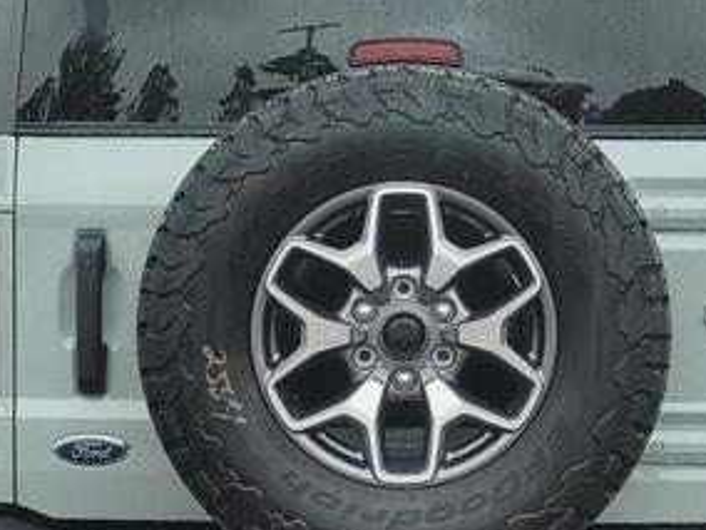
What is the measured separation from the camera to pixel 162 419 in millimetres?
3842

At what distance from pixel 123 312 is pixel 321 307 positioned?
1.35 ft

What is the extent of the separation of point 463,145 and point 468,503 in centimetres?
57

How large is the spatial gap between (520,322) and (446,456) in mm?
250

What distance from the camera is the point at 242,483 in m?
3.81

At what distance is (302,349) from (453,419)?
0.27 meters

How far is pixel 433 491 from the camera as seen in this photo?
382 centimetres

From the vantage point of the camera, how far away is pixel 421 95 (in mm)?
3837

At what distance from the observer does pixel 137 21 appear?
4258 mm

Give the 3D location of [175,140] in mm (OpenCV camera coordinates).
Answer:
(-308, -215, 4175)

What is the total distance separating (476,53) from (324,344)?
0.68 m

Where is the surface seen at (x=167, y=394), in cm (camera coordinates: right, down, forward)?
(-30, 21, 383)

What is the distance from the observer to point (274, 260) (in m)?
3.85

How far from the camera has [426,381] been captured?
3860 millimetres

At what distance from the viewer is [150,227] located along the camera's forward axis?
13.5 feet

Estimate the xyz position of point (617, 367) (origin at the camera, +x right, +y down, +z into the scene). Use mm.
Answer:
(422, 162, 3810)

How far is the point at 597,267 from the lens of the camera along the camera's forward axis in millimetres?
3814

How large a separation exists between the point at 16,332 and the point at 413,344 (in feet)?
2.43
